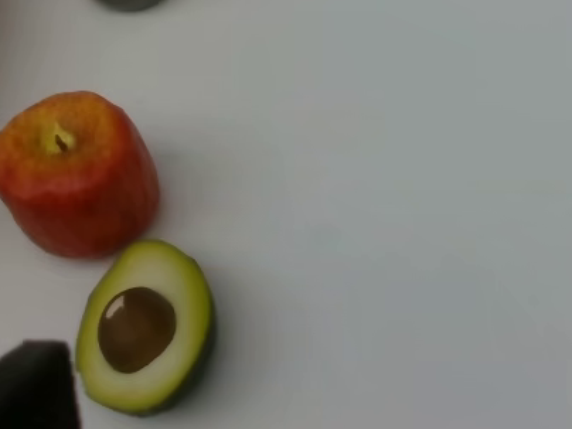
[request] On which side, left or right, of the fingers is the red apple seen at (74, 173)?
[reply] Left, I think.
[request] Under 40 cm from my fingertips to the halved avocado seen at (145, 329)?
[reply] Yes
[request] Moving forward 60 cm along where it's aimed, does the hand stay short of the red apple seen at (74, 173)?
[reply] No
